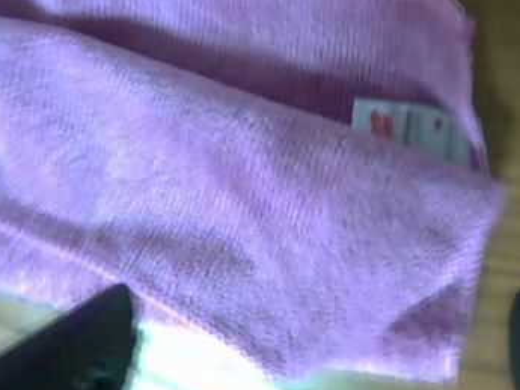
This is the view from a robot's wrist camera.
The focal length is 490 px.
**Question:** How far is the purple cloth at (103,82) laterally from where the fingertips are?
A: left 0.064 m
B: right 0.064 m
**Answer:** A

**Question:** How far in front of the tool tip does the purple cloth at (103,82) sit along the gripper's pointing direction, ignoring sideways offset?
A: 0.025 m
B: 0.067 m
C: 0.015 m
D: 0.041 m
**Answer:** B

**Question:** For pointing straight at the purple cloth at (103,82), is the needed shift up or down in the camera frame?
A: down
B: up
**Answer:** B

